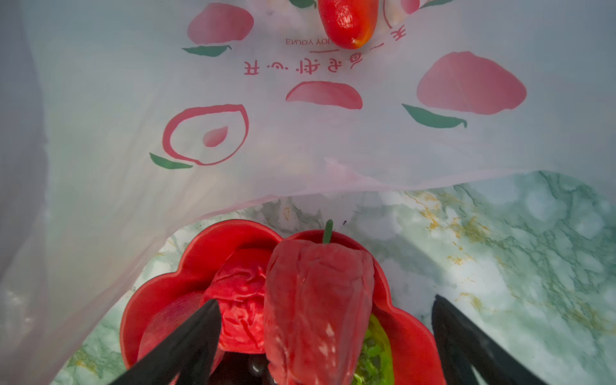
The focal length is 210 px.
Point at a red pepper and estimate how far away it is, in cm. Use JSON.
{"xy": [319, 282], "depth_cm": 10.5}
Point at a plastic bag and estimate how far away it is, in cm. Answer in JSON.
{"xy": [197, 131], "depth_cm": 16.0}
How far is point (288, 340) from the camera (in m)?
0.106
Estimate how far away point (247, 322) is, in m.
0.135
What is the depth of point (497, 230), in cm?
18.8
